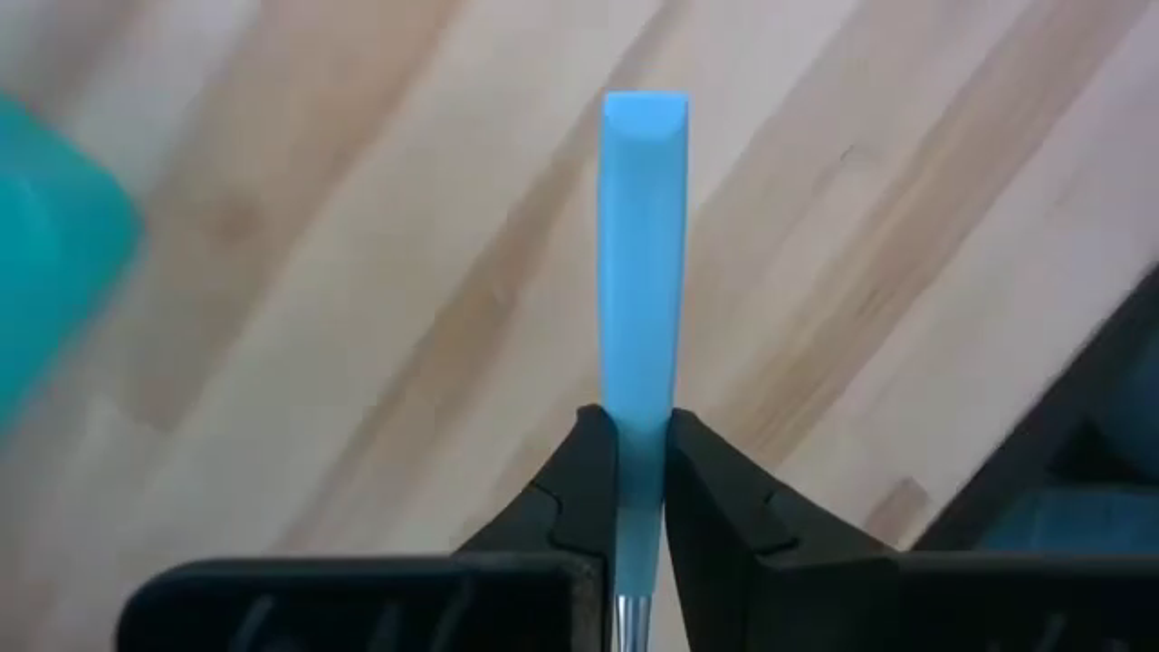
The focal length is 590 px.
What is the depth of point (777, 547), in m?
0.06
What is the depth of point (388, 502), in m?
0.19
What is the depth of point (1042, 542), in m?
0.22
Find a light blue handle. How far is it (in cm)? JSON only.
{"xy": [645, 116], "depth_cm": 8.8}
